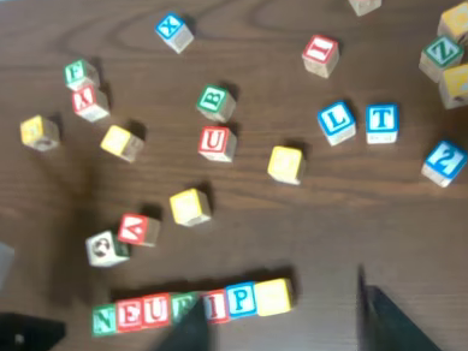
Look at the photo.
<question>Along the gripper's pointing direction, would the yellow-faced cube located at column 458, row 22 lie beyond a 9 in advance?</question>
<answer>Yes</answer>
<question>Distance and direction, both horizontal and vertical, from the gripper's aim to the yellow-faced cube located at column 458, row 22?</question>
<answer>7.1 in to the right and 2.2 in up</answer>
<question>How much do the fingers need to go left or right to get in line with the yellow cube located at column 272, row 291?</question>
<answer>0.3 in to the left</answer>
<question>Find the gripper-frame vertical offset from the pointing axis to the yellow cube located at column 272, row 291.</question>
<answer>7.0 in down</answer>
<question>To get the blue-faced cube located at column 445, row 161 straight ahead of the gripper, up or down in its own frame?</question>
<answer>Down</answer>
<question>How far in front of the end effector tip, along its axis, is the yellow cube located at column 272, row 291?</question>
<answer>8.8 in</answer>
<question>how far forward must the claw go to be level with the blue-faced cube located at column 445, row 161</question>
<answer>10.6 in</answer>
